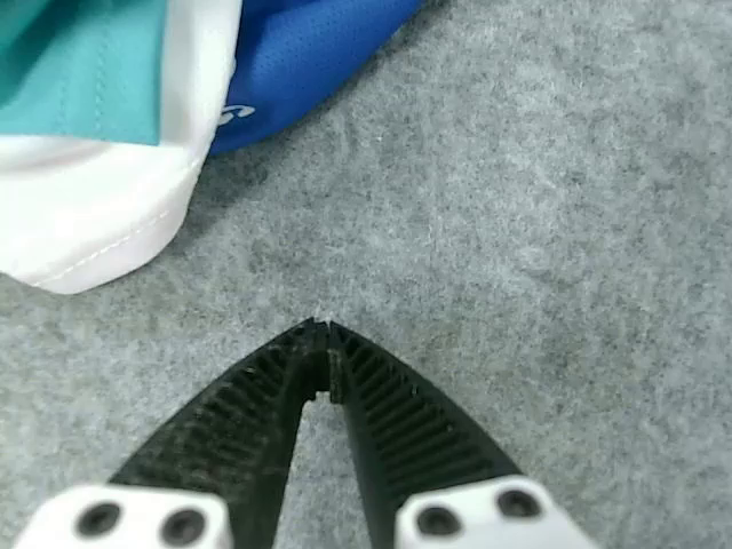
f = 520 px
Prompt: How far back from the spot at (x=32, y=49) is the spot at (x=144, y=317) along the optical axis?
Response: 1.5 inches behind.

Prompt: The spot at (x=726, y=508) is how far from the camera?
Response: It's roughly 5.5 inches from the lens.

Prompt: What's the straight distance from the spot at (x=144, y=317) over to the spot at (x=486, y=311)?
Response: I get 3.6 inches.

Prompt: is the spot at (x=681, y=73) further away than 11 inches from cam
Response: no

